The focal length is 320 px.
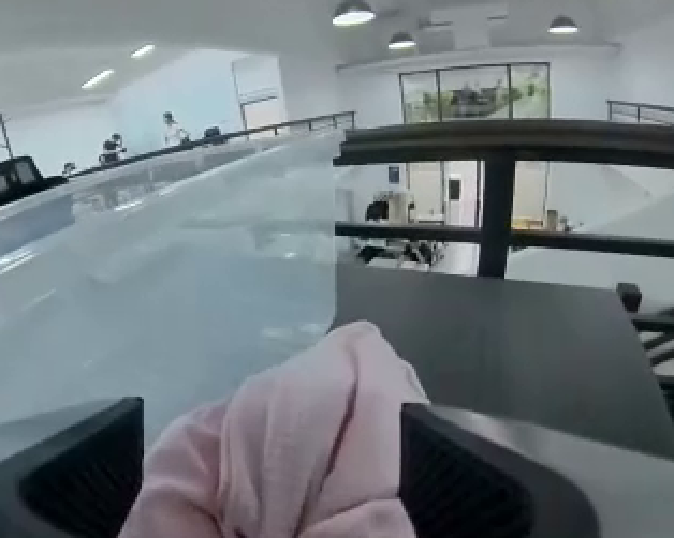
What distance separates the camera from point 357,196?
8043 millimetres

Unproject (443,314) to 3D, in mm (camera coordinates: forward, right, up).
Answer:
(530, 173, -73)

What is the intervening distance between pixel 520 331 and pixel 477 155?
33.6cm

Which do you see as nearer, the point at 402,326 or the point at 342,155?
the point at 402,326

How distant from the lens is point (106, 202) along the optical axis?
1.518 feet

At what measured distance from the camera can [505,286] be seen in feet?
1.905

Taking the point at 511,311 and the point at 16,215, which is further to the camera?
the point at 511,311

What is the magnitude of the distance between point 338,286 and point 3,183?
4.709 ft

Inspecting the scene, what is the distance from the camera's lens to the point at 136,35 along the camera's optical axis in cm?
232.7

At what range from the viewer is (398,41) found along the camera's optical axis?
535.1 centimetres

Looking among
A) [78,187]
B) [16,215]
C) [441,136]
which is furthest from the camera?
[441,136]

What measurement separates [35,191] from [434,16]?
21.534 ft

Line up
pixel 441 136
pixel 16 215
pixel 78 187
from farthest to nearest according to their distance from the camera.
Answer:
1. pixel 441 136
2. pixel 78 187
3. pixel 16 215

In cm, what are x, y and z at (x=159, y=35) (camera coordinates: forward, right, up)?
(256.5, -175.9, 249.1)

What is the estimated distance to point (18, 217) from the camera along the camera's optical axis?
1.073 feet

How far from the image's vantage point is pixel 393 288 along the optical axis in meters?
0.621

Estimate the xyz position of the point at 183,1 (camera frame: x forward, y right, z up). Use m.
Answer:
(2.605, -1.546, 2.973)

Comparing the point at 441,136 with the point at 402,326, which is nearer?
the point at 402,326

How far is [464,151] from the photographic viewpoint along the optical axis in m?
0.608

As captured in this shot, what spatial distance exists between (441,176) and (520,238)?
25.438ft

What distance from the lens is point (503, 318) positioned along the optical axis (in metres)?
0.501

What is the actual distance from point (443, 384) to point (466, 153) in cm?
44.1

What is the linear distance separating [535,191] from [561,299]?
841.2cm
